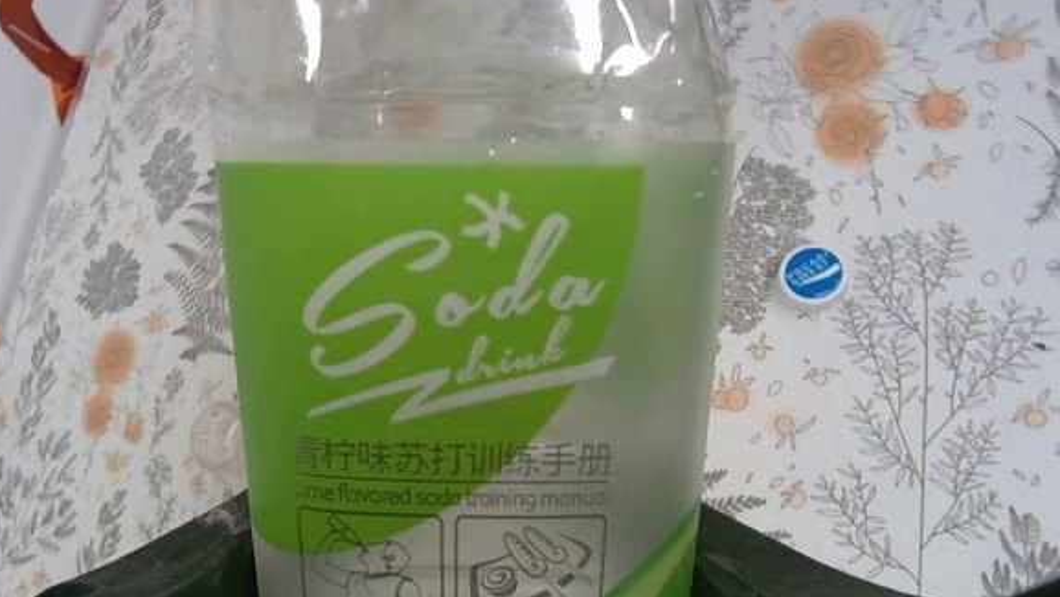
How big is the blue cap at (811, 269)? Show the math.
Actual span ≈ 2.9 cm
Edge pixels: (808, 247), (817, 307)
Span in pixels = sqrt((817 - 808)^2 + (307 - 247)^2) = 61 px
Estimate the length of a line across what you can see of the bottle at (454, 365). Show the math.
Actual span ≈ 5.0 cm
Edge pixels: (237, 365), (711, 365)
Span in pixels = 711 - 237 = 474 px
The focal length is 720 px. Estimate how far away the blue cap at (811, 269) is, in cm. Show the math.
Depth = focal length * actual span / span in pixels = 720 * 2.9 / 61 = 34.2 cm
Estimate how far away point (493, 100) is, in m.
0.066
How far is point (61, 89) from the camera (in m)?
0.614
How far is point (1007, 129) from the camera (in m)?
0.321
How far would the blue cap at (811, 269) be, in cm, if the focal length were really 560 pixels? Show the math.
Depth = focal length * actual span / span in pixels = 560 * 2.9 / 61 = 26.6 cm
